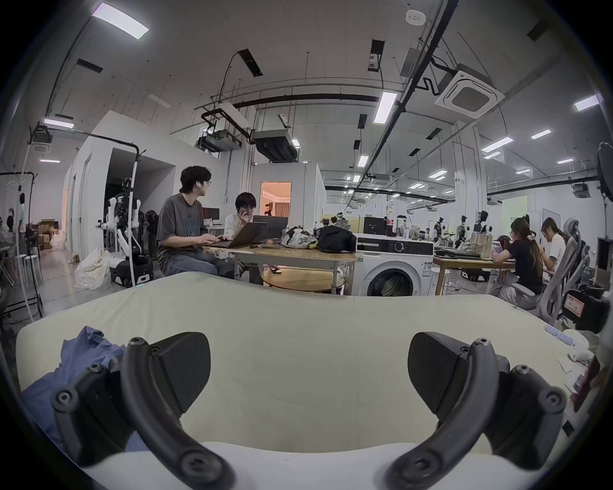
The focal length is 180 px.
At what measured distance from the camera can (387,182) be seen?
771.0cm

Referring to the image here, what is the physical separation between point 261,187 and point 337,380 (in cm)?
643.8

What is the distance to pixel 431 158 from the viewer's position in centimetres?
613.9

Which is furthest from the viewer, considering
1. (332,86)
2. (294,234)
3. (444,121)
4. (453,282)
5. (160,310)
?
(444,121)

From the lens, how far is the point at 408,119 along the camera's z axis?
4924 mm

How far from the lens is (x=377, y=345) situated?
0.453 meters

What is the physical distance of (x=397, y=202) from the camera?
7418 mm

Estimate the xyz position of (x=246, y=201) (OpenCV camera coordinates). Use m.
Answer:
(-0.592, -0.432, 1.696)

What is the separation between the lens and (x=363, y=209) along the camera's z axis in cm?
761.4

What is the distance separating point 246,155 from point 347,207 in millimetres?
4639

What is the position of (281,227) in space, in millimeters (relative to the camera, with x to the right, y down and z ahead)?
(-196, -138, 1408)

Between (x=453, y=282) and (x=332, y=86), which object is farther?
(x=332, y=86)

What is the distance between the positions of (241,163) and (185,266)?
5.415 metres

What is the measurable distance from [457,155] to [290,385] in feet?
25.442

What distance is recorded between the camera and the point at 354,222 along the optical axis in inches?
278.63

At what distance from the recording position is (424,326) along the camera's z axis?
0.535 m

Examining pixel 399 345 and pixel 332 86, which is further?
pixel 332 86

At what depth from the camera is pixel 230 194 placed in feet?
18.155

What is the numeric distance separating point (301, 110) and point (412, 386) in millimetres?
7155

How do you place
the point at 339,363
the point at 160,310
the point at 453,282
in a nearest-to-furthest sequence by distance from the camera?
the point at 339,363, the point at 160,310, the point at 453,282

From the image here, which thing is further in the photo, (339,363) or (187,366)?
(339,363)

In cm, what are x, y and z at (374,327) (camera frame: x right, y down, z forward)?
(23.5, 28.2, 56.1)

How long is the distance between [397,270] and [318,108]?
6391 mm
